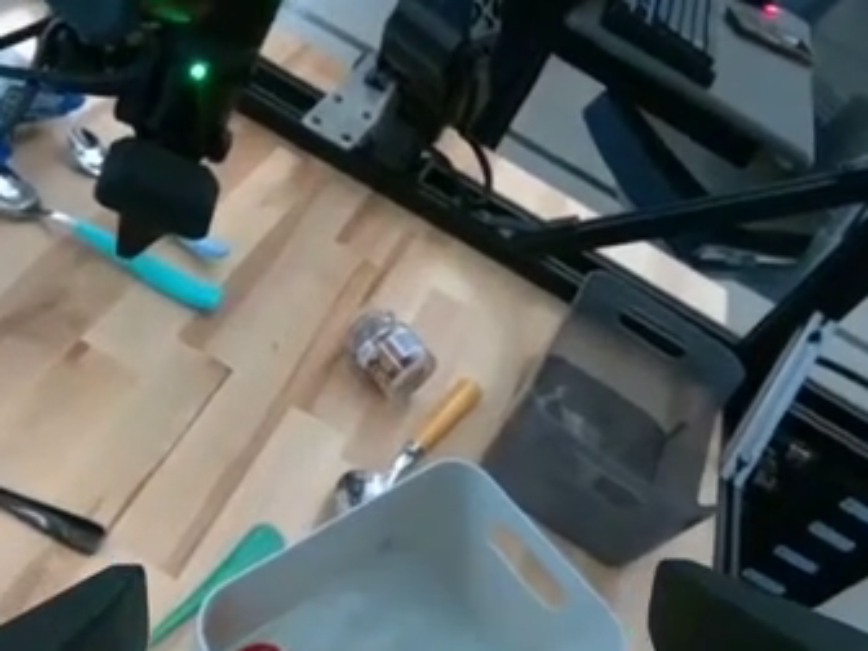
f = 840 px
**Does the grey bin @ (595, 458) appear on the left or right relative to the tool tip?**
The grey bin @ (595, 458)? right.

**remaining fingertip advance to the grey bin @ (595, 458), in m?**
Still 0.384m.

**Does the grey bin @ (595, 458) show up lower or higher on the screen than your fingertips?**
In the photo, the grey bin @ (595, 458) appears higher than the fingertips.

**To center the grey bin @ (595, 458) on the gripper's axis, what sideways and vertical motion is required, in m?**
It's 0.154m to the right and 0.125m down.

